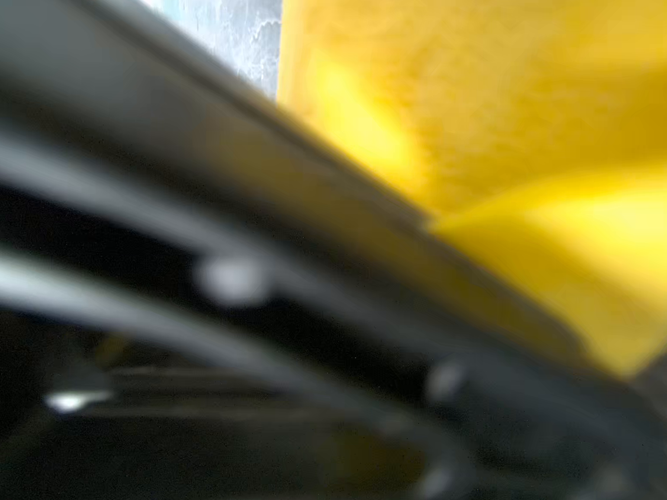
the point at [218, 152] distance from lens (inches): 0.9
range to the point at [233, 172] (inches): 0.9
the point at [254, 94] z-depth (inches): 1.4
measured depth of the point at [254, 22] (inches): 4.6
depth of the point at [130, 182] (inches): 0.8
